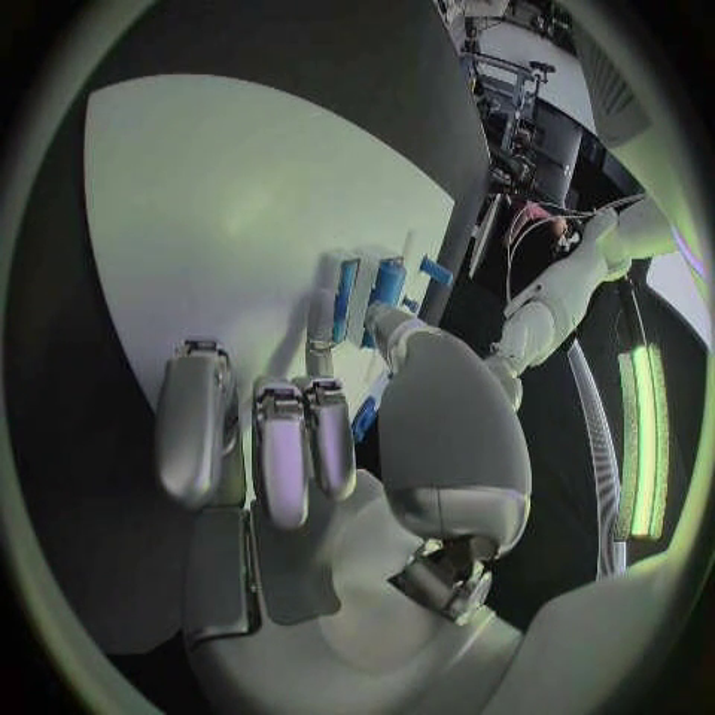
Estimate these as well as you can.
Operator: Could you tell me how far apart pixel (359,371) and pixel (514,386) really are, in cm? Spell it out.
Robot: twenty-seven centimetres
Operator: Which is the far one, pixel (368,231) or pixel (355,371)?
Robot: pixel (355,371)
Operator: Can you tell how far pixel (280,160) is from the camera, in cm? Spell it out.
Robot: seven centimetres
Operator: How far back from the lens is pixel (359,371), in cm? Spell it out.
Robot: twenty-five centimetres
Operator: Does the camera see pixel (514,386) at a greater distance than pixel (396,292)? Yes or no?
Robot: yes
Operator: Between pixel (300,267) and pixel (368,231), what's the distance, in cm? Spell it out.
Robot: six centimetres
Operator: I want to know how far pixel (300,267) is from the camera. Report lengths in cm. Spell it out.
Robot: ten centimetres
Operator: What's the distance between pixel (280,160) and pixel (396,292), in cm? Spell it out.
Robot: eleven centimetres
